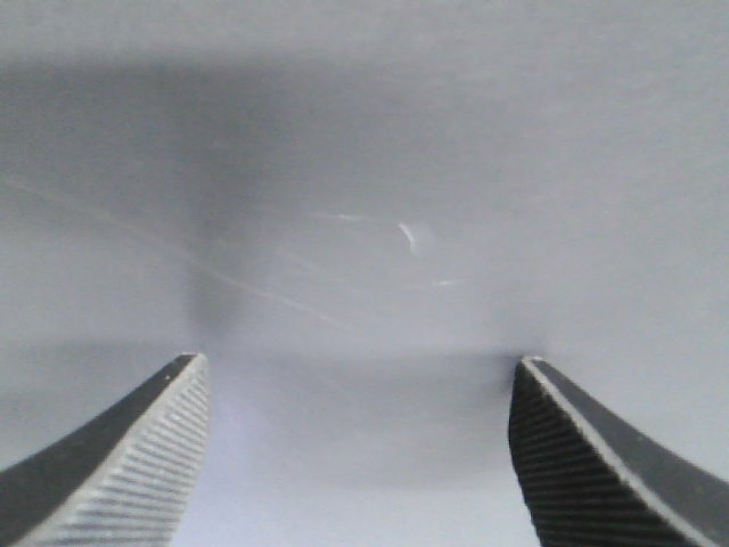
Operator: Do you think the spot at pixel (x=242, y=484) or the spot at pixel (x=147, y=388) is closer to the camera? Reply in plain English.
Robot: The spot at pixel (x=147, y=388) is closer.
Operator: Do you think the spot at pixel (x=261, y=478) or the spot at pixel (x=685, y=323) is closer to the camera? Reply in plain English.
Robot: The spot at pixel (x=685, y=323) is closer.
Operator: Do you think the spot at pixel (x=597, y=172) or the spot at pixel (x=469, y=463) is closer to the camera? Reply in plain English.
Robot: The spot at pixel (x=597, y=172) is closer.
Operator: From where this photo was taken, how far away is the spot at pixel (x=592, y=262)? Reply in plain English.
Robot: I'd say 11.1 centimeters.
